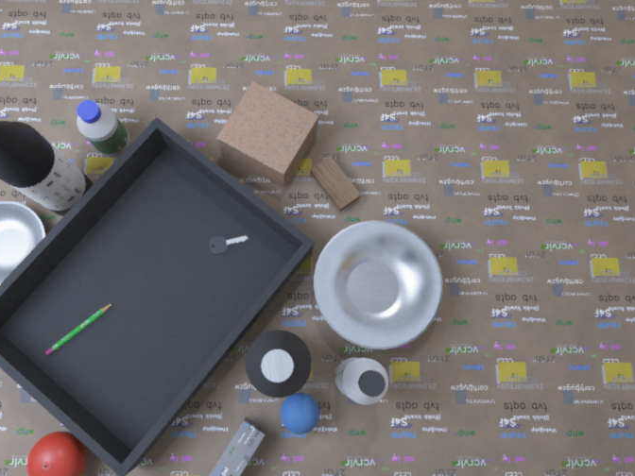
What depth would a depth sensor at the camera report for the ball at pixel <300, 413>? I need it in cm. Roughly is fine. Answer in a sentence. The depth is 72 centimeters.
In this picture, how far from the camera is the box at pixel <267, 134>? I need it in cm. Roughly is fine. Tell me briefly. About 79 centimeters from the camera.
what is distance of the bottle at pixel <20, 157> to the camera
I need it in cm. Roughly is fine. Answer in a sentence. It's about 62 centimeters away.
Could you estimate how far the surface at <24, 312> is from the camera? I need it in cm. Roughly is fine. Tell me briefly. Estimated at 78 centimeters.
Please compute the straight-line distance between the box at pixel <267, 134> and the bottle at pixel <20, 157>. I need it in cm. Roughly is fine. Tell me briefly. About 33 centimeters.
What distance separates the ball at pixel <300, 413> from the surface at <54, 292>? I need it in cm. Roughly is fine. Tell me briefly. Straight line: 41 centimeters.
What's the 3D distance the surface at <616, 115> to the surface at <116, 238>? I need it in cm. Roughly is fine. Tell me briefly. Roughly 84 centimeters.
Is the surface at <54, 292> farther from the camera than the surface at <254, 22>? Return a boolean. False
